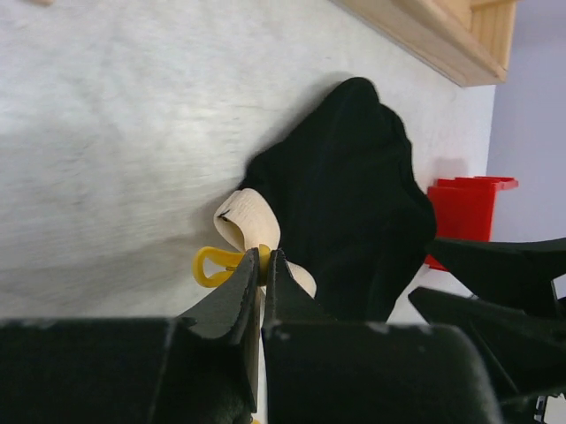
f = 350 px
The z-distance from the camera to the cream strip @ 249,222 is 191 millimeters.
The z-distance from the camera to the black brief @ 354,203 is 293 millimeters.
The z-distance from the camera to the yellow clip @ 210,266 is 198 millimeters.
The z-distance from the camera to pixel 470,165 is 572 millimeters.
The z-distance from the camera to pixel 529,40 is 630 millimeters.
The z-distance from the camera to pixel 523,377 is 206 millimeters.
